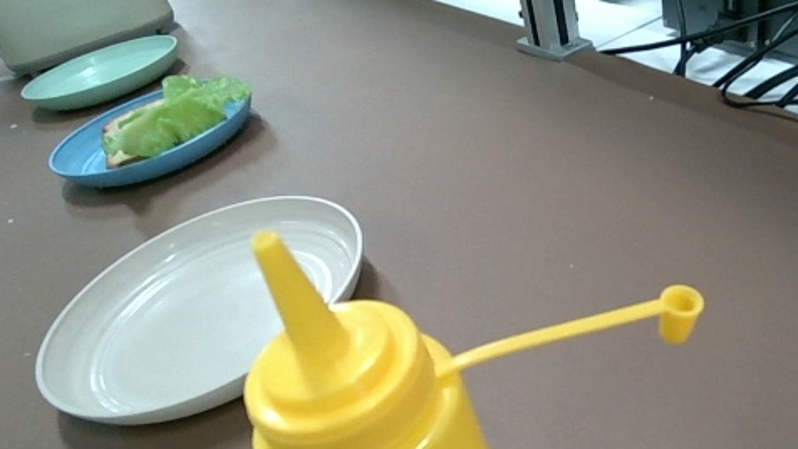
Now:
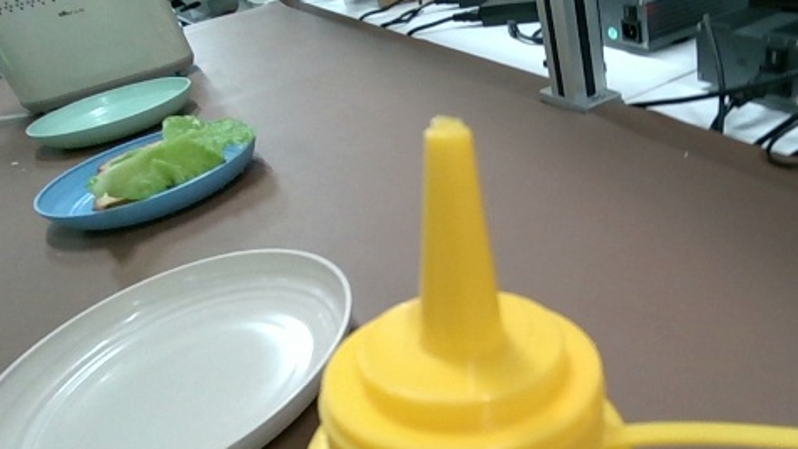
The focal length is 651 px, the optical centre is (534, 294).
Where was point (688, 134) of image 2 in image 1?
[654, 79]
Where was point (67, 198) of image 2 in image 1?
[78, 157]
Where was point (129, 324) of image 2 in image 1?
[163, 266]
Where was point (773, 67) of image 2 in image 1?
[730, 14]
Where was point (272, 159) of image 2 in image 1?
[268, 115]
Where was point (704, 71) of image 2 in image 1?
[669, 18]
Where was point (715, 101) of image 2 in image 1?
[677, 47]
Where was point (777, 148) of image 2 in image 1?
[731, 89]
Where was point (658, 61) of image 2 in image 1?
[627, 7]
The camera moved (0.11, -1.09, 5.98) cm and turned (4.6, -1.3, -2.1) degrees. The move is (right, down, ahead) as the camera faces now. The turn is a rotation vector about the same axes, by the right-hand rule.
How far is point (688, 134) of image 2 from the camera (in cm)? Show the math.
Match in image 1: (654, 79)
Lens distortion: small
Without the rotation = (654, 79) rotated by (-4.6, 1.3, 2.1) degrees = (673, 139)
Shift in x = 673 - 688 = -15 px
Pixels from centre = 673 - 534 = 139 px
Depth = (focal length · move right - pixels from centre · move ahead) / shift = (651 · 0.11 - 139 · 5.98) / (-15) = (71.61 - 831.22) / (-15) = -759.61 / (-15) = 50.6 cm
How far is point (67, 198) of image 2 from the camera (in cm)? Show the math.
Match in image 1: (78, 157)
Lens distortion: small
Without the rotation = (78, 157) rotated by (-4.6, 1.3, 2.1) degrees = (110, 197)
Shift in x = 110 - 67 = 43 px
Pixels from centre = 110 - 534 = -424 px
Depth = (focal length · move right - pixels from centre · move ahead) / shift = (651 · 0.11 - (-424) · 5.98) / 43 = (71.61 - (-2535.52)) / 43 = 2607.13 / 43 = 60.6 cm
